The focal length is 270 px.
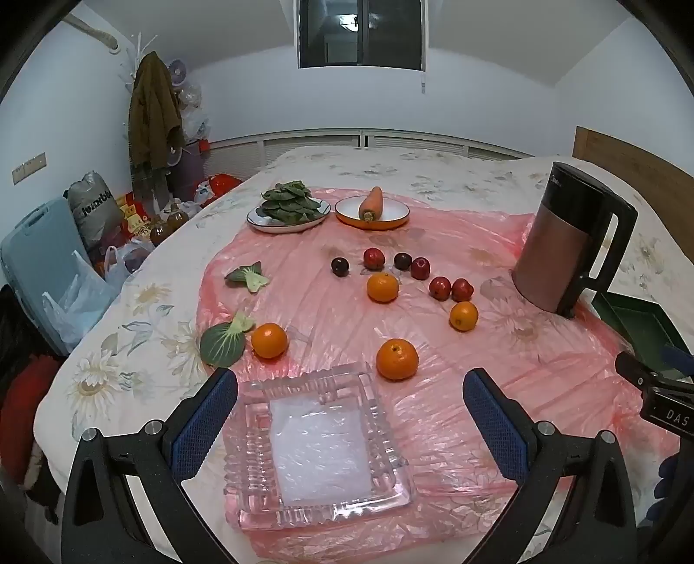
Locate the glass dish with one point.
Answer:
[319, 442]

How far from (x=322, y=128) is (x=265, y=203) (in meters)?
1.614

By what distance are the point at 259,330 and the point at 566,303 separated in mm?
478

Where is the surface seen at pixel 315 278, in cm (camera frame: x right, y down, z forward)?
(-4.8, -2.1, 39.5)

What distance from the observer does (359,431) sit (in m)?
0.223

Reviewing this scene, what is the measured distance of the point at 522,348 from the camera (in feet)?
0.932

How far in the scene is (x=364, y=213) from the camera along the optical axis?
0.527m

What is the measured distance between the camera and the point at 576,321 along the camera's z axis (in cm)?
33.0

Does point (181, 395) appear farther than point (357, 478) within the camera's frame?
Yes

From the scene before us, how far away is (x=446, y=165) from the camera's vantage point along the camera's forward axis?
43.12 inches

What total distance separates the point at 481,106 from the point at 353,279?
2030mm

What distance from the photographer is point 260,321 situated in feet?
1.077

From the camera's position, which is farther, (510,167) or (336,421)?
(510,167)

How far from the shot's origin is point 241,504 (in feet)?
0.523

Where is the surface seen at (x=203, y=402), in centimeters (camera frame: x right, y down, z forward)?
(-5.0, 3.8, 7.6)

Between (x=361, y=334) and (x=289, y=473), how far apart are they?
0.592 feet

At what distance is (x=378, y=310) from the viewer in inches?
13.84

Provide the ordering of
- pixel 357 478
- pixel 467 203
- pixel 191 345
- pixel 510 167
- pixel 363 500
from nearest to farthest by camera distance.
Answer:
pixel 363 500 < pixel 357 478 < pixel 191 345 < pixel 467 203 < pixel 510 167
